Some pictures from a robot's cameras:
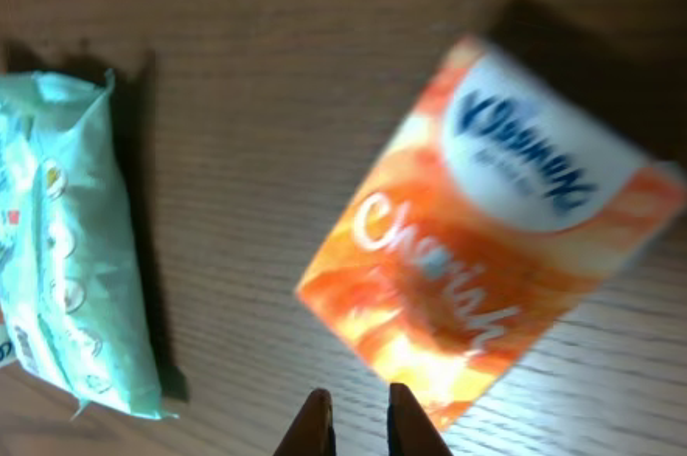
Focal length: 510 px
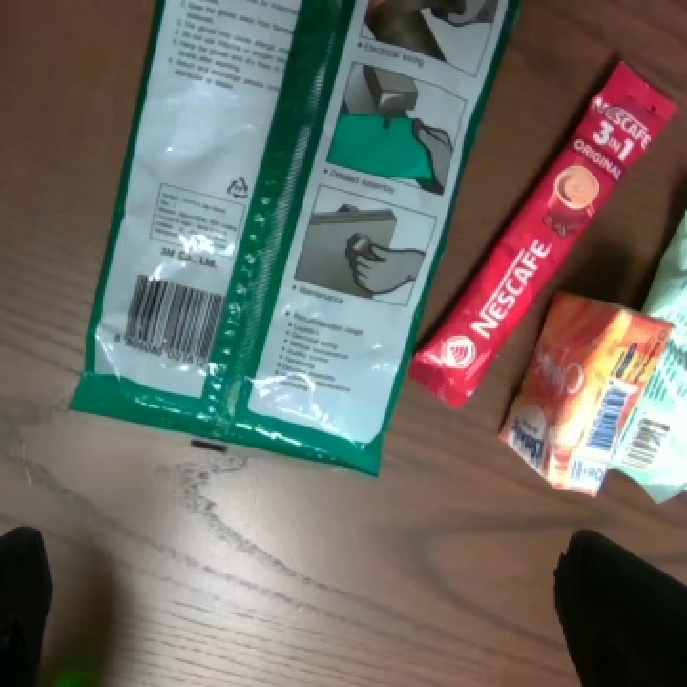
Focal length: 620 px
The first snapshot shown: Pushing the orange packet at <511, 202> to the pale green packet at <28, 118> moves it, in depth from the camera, farther
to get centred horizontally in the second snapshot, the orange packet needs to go left.
